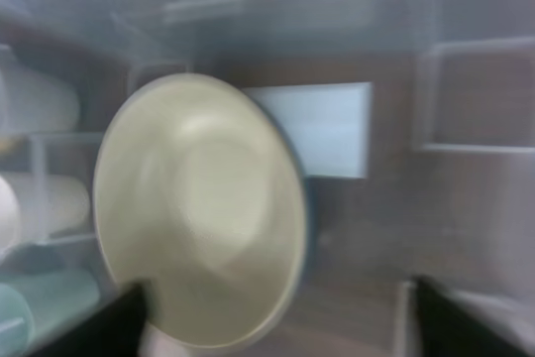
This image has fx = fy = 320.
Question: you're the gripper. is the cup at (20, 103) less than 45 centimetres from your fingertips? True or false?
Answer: True.

